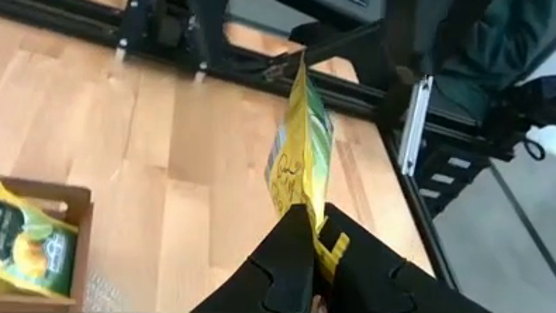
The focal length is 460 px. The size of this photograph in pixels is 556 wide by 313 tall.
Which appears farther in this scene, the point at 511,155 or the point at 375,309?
the point at 511,155

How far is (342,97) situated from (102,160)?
1.338 ft

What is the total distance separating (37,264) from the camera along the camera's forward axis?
12.04 inches

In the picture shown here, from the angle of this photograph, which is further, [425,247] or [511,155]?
[511,155]

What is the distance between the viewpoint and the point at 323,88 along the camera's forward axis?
739 mm

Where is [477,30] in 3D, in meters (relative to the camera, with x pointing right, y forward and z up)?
(0.615, 1.392, 0.388)

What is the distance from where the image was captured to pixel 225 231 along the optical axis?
467 millimetres

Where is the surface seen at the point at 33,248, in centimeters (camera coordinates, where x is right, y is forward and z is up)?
(-16.7, 30.9, -6.3)

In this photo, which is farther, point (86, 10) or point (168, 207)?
point (86, 10)

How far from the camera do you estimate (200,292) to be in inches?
16.03

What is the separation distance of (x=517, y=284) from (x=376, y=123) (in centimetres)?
166.8

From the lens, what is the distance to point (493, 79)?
141.4 centimetres

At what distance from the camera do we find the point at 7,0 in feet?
1.838

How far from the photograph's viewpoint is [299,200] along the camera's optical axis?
10.4 cm

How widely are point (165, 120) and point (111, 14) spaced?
0.193 metres

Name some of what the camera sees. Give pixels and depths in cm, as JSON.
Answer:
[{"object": "yellow-green sachet", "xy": [297, 158], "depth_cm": 11.2}]

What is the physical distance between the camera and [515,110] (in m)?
0.801

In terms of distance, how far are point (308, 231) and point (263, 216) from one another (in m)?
0.422
